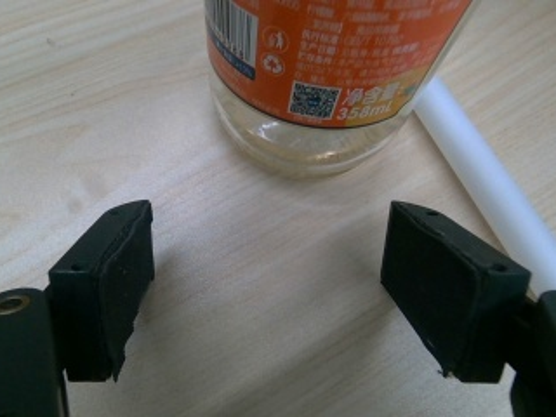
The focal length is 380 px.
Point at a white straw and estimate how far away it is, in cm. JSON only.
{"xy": [529, 240], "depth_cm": 10.5}
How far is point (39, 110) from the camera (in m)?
0.133
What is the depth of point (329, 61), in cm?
7.2
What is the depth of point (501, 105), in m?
0.134
